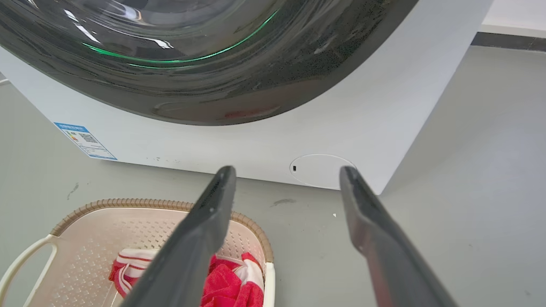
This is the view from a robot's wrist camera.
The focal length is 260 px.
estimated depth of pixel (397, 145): 361 mm
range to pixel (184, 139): 459 mm
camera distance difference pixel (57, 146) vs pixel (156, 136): 188 mm
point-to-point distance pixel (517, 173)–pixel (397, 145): 365 mm
